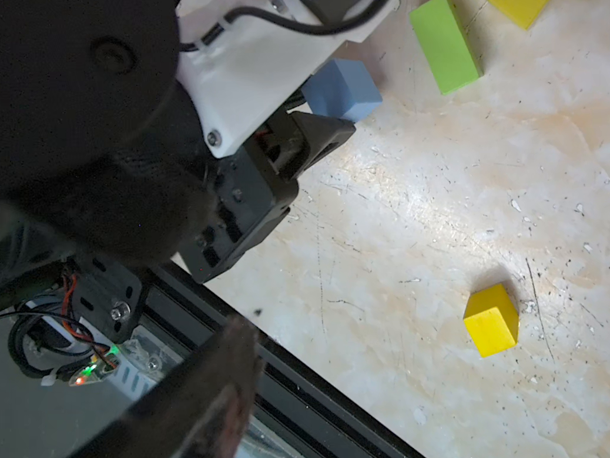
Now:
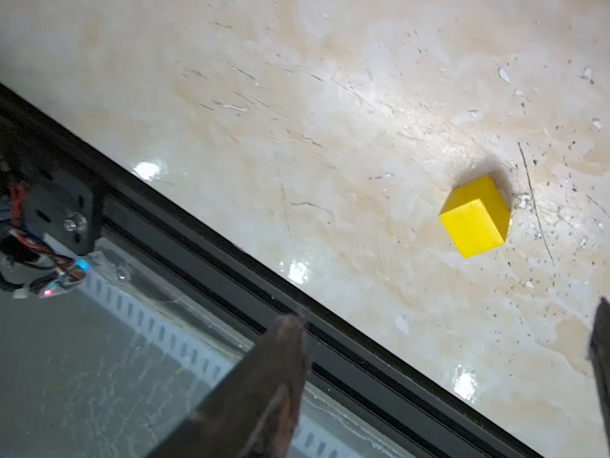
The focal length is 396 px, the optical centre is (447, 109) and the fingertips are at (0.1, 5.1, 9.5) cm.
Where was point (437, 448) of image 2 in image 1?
out of view
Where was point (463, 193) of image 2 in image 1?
[481, 299]
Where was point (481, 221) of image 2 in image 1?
[498, 325]
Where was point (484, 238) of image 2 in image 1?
[500, 340]
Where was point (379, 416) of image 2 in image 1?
out of view
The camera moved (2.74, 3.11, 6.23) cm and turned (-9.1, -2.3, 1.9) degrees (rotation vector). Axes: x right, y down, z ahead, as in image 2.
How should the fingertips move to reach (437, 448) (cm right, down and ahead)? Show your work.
Same point in image 1: out of view, so can't triangulate
Depth by eye ≈ 27.6 cm
Right of the camera ≈ -0.7 cm
Down from the camera ≈ 22.1 cm
Offset = (right, down, depth) - fingertips = (-0.7, 22.1, 27.6) - (0.1, 5.1, 9.5) = (-0.8, 17.0, 18.1) cm
Between the fingers? no
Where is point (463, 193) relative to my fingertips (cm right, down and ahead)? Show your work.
Same point in image 1: (481, 299)
Lens distortion: small
Corrected for the turn = (481, 299) rotated by (9.1, 2.3, -1.9) degrees = (500, 226)
Parallax in x = 500 - 463 = 37 px
Pixels from centre = 500 - 447 = 53 px
Depth = (focal length · move right - pixels from centre · move ahead) / parallax = (396 · 2.74 - 53 · 6.23) / 37 = (1085.04 - 330.19) / 37 = 754.85 / 37 = 20.4 cm
Right of the camera ≈ 0.8 cm
Down from the camera ≈ 4.0 cm
Offset = (right, down, depth) - fingertips = (0.8, 4.0, 20.4) - (0.1, 5.1, 9.5) = (0.7, -1.1, 10.9) cm
Between the fingers? no
